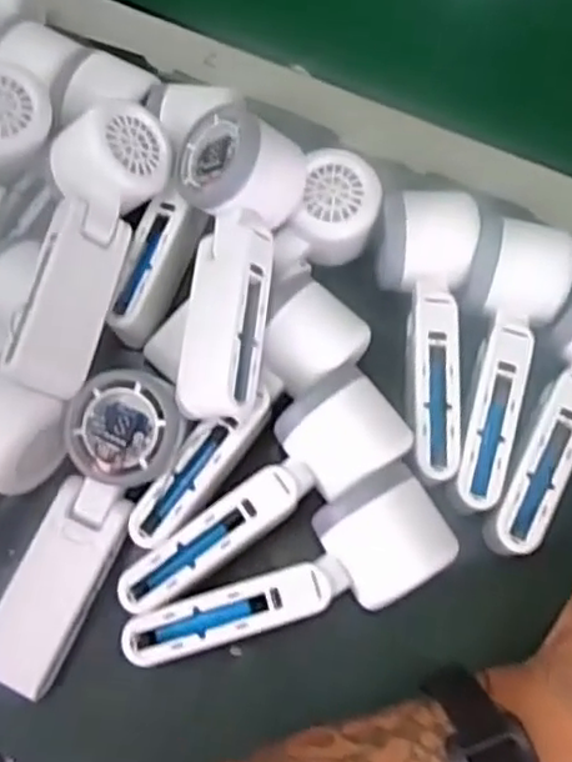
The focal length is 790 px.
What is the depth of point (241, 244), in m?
0.394
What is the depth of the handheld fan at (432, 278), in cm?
44.7
